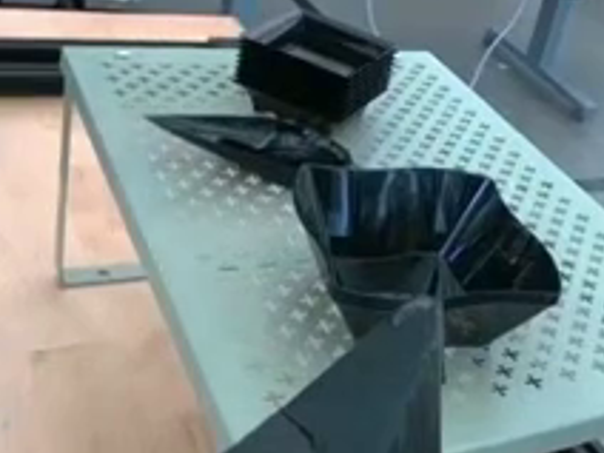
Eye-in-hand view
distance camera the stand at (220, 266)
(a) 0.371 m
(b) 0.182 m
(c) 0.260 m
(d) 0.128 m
a
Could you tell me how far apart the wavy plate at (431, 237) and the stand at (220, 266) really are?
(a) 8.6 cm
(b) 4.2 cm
a
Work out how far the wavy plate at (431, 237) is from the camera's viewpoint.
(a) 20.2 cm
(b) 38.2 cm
b
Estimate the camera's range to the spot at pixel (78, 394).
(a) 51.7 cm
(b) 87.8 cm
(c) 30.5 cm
a
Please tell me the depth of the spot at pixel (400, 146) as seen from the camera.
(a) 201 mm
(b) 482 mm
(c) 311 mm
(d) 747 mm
b
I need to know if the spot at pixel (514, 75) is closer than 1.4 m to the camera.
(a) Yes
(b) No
b
